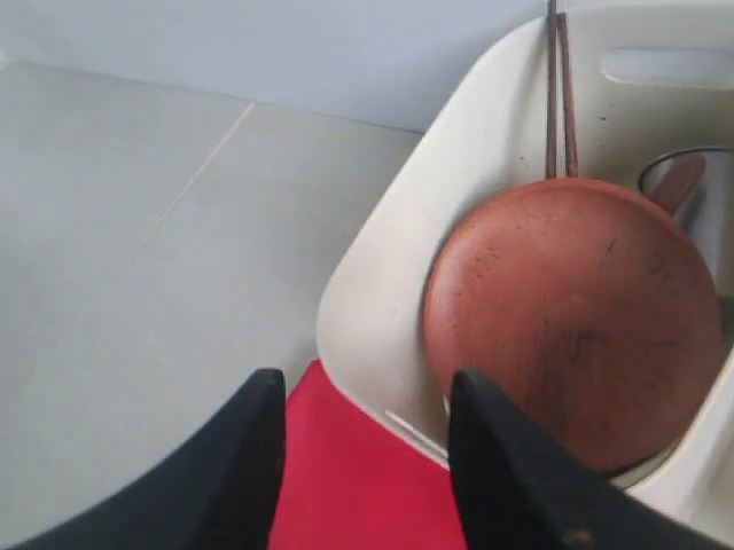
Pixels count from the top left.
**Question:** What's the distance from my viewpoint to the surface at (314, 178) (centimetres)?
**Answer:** 59.2 centimetres

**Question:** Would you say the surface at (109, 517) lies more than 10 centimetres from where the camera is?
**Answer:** no

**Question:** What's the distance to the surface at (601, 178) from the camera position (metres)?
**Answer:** 0.401 metres

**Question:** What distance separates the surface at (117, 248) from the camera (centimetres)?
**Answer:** 71.8 centimetres

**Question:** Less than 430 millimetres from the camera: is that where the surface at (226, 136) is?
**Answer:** no

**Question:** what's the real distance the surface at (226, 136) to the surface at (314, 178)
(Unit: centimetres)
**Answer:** 19.7 centimetres

